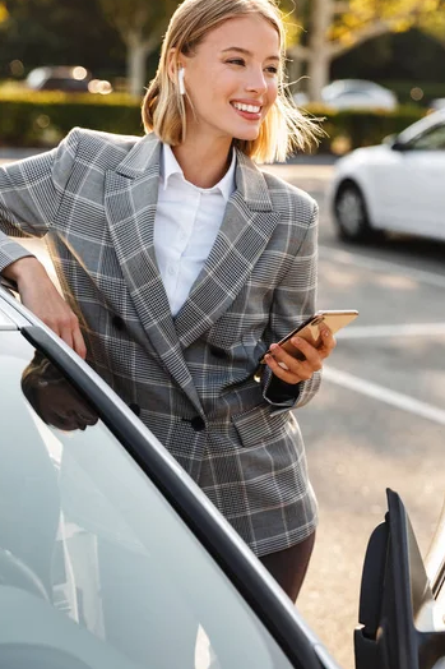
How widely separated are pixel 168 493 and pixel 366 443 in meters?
3.89

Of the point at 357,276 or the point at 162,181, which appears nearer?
the point at 162,181

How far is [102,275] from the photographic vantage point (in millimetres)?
2124

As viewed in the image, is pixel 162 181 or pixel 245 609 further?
pixel 162 181

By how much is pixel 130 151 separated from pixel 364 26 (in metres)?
23.8

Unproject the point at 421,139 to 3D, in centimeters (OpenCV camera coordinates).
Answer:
(192, -188, 1062)

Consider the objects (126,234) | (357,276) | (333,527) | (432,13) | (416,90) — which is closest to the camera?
(126,234)

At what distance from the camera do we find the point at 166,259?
85.3 inches

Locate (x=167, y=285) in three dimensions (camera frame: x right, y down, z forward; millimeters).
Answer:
(-107, -96, 2149)

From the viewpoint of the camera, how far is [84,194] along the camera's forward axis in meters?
2.14

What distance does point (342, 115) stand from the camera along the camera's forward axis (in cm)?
2259

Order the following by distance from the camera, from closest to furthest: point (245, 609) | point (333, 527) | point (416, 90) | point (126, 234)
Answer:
point (245, 609) < point (126, 234) < point (333, 527) < point (416, 90)

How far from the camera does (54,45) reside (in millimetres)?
44608

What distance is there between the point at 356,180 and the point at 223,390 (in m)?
9.38

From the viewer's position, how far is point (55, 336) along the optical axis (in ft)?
5.88

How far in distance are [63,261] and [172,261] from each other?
0.71 ft

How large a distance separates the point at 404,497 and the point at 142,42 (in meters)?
35.1

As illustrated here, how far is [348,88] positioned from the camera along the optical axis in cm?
3619

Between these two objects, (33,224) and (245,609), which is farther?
(33,224)

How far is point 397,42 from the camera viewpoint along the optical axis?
5023cm

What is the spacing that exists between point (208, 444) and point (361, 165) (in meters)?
9.40

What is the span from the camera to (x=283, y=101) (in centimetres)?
236

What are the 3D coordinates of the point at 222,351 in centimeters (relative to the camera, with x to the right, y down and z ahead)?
(0, 3, 215)
